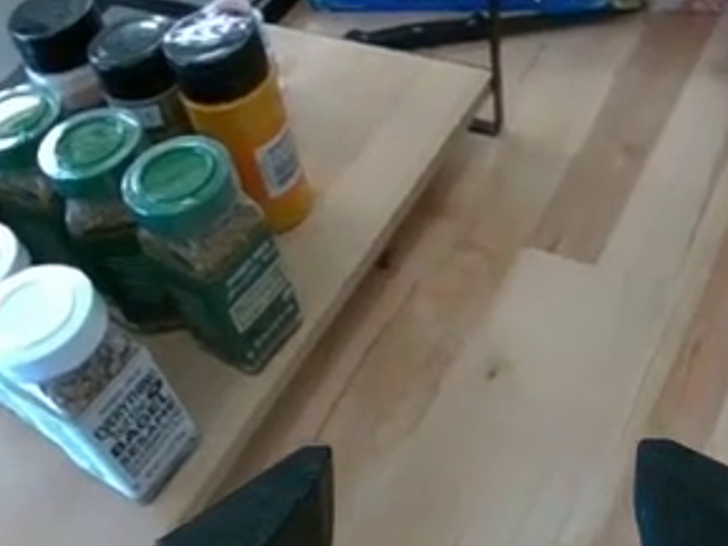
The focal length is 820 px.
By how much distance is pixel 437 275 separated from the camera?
47.1 centimetres

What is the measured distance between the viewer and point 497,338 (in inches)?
17.09

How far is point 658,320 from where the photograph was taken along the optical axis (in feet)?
1.387

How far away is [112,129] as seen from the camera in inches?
13.92

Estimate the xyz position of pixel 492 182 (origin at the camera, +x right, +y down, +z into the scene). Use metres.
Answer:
(0.081, -0.056, 0.513)

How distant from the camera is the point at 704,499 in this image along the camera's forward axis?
0.268 feet

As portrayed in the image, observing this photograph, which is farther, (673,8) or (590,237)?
(673,8)

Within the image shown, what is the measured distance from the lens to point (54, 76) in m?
0.417

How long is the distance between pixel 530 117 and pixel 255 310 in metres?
0.266

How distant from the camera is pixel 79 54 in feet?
1.370

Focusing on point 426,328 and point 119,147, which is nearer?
point 119,147

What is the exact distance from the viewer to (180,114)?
414 mm

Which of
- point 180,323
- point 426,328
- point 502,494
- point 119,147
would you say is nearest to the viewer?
point 119,147

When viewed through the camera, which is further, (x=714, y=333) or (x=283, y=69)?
(x=283, y=69)

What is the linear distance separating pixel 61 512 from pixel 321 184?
0.725 ft

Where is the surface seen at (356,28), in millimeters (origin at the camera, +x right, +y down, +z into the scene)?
(-5, -186, 641)

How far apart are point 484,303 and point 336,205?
9.9cm

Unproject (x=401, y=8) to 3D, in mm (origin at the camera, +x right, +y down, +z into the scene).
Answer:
(30, -203, 646)

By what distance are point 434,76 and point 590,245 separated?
0.146 m

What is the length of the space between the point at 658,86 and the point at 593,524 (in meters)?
0.315

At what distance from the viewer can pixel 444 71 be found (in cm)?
52.0

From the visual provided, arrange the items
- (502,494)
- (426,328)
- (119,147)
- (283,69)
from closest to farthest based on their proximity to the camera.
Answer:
1. (119,147)
2. (502,494)
3. (426,328)
4. (283,69)

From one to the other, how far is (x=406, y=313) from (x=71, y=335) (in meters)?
0.213
